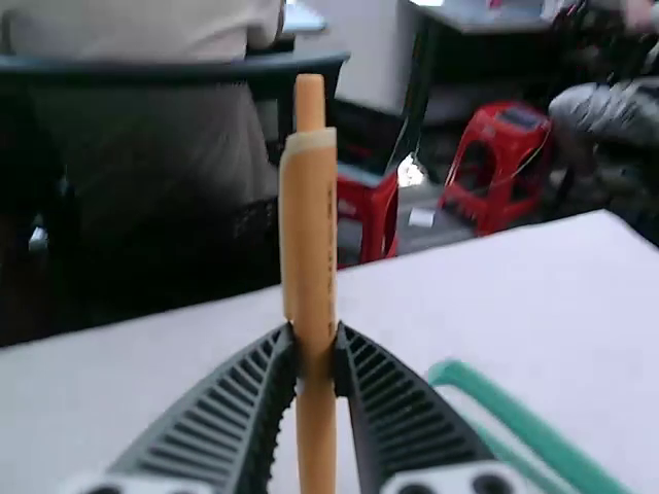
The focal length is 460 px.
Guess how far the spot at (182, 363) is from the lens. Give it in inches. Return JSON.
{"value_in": 19.2}
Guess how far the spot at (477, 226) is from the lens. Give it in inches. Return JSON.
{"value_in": 80.4}
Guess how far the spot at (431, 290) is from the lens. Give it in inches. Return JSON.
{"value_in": 23.5}
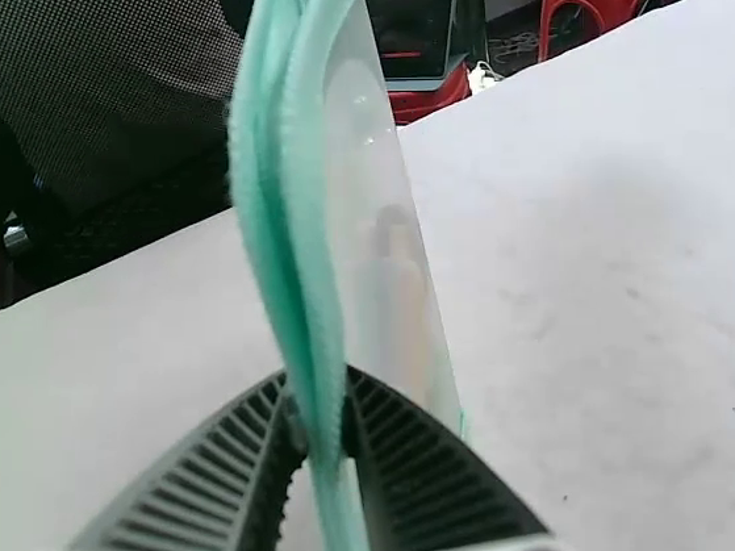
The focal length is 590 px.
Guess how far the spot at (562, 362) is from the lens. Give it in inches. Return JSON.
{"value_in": 11.5}
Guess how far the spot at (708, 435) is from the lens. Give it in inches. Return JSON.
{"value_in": 9.8}
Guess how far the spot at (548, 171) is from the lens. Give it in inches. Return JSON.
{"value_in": 16.0}
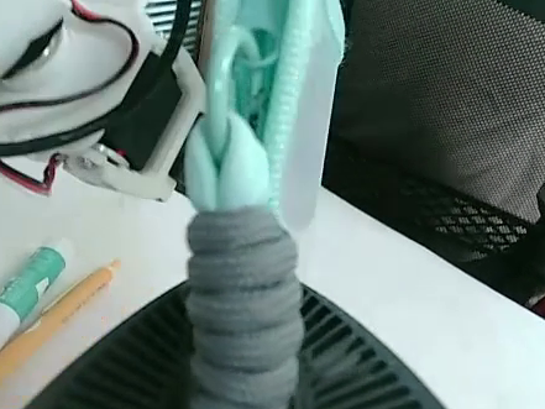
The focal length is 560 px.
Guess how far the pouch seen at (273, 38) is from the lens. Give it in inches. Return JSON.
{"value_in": 4.3}
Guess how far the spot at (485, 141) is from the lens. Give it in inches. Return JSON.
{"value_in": 27.5}
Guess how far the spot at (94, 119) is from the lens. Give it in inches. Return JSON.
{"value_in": 8.5}
